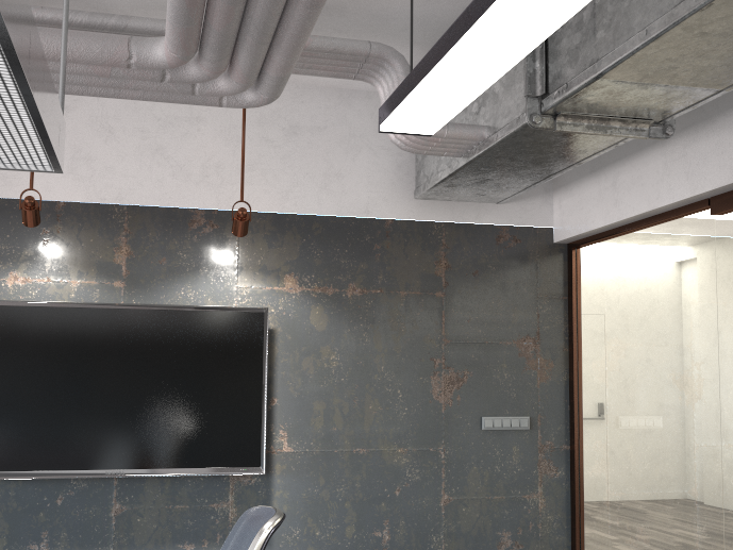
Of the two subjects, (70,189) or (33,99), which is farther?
(70,189)

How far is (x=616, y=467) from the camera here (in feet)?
17.9

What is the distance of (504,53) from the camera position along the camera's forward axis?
2.64m

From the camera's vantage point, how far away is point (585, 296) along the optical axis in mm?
5920

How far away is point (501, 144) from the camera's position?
453 cm

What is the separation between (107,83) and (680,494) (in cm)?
342

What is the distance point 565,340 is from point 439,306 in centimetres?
88

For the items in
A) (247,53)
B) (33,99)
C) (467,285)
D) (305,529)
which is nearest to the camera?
(33,99)

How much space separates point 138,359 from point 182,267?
1.96 ft

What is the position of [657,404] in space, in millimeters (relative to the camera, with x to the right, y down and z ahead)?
(1573, 700, 5022)

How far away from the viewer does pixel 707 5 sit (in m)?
2.83

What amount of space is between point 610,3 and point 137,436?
11.2ft

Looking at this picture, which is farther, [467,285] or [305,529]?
[467,285]

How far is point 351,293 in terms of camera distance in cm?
578

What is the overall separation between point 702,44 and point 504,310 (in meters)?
3.03

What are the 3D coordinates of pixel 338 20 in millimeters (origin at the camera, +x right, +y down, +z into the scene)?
(-139, -1292, 4804)

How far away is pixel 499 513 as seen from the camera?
19.2ft

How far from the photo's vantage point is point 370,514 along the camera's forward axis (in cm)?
566

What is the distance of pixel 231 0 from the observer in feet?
10.5

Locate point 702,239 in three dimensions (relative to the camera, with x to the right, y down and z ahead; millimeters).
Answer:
(1687, -176, 4662)

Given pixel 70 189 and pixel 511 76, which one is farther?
pixel 70 189

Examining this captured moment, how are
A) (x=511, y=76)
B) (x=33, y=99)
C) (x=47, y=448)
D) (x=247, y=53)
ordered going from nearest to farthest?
(x=33, y=99), (x=247, y=53), (x=511, y=76), (x=47, y=448)

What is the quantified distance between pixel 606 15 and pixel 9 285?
141 inches
